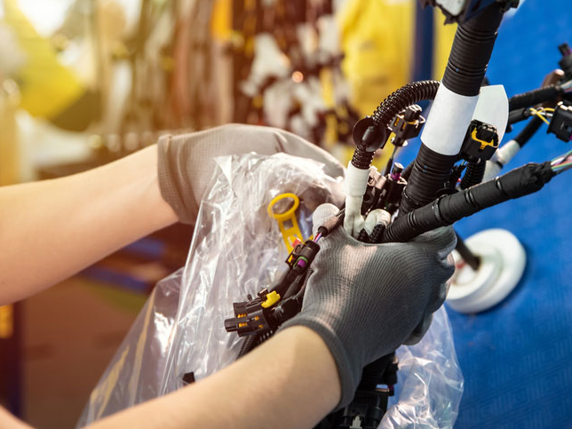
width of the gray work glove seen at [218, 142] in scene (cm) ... 8
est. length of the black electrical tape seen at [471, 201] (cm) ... 13
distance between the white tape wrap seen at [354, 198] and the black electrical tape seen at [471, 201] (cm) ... 10
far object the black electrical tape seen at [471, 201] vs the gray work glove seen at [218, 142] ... gray work glove
